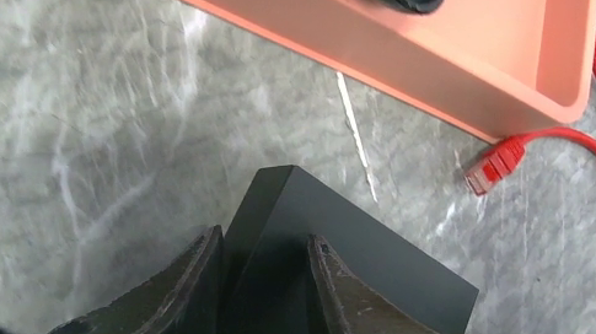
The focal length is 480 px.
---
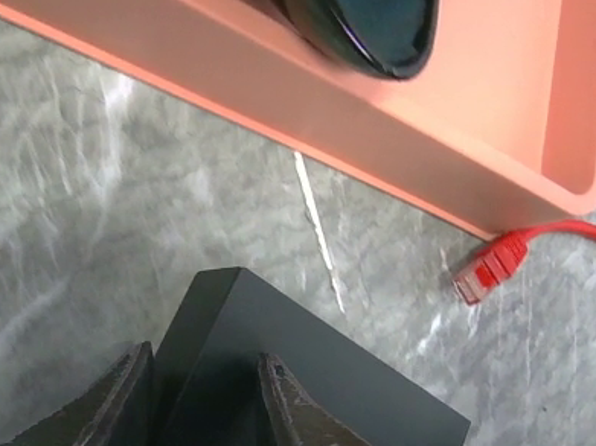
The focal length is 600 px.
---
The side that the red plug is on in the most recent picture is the right.
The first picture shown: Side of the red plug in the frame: right.
